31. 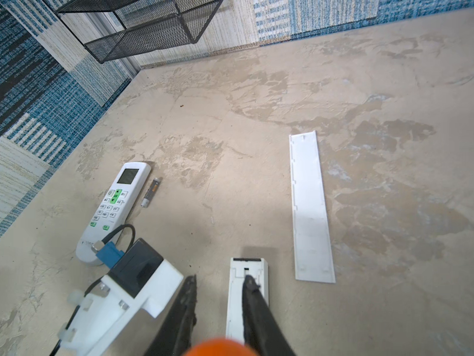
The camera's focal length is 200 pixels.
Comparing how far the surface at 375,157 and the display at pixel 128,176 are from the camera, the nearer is the surface at 375,157.
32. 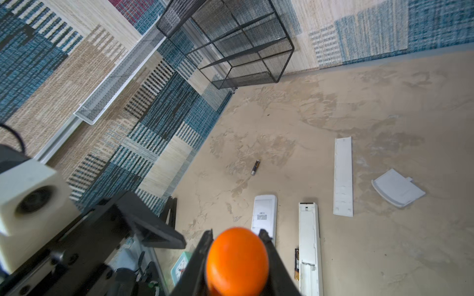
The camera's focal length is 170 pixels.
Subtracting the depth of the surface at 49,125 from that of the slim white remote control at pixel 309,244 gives -23.3cm.
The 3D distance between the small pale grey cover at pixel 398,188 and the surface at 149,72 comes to 78.0cm.
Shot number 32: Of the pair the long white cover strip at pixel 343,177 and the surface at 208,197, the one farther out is the surface at 208,197.
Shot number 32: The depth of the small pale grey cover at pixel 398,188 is 25.9cm.
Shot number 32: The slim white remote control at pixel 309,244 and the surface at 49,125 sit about 75.9cm from each other.
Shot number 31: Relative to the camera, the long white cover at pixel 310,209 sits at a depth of 19.9cm.
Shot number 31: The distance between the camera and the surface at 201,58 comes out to 46.9cm.
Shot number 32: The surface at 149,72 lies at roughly 65.2cm from the camera.
